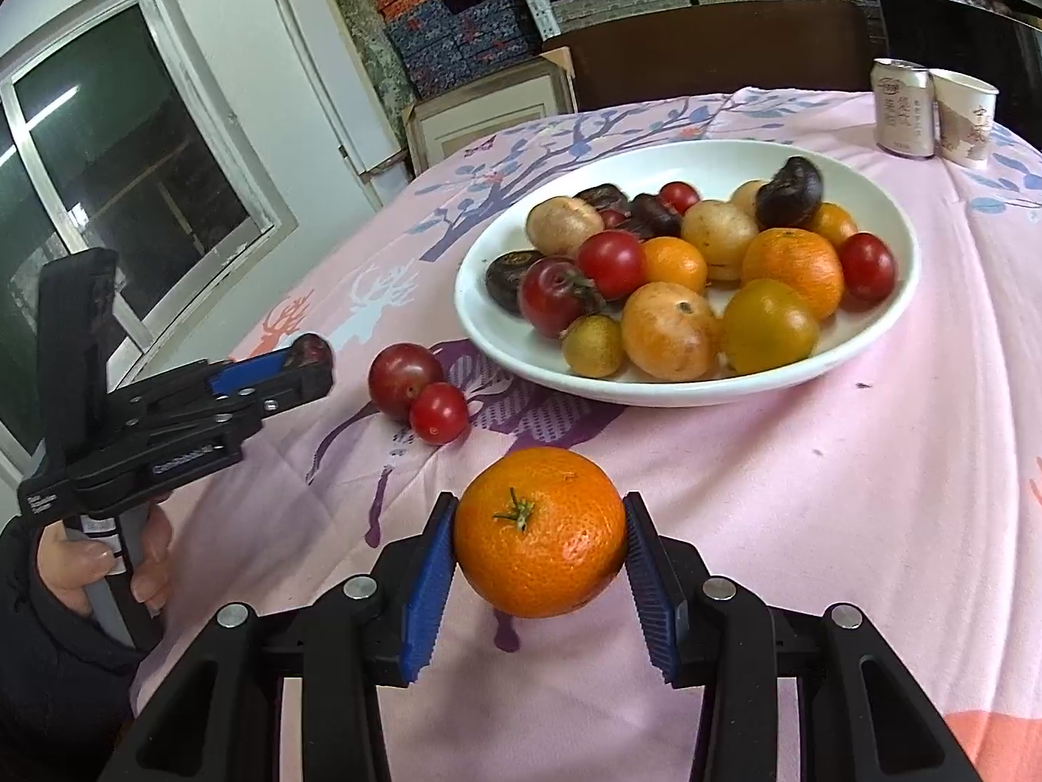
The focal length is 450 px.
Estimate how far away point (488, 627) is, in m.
0.140
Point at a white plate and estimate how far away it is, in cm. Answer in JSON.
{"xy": [713, 168], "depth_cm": 28.0}
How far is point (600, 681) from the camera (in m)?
0.115
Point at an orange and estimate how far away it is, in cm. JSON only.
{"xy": [540, 526], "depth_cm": 10.0}
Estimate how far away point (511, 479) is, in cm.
10.9
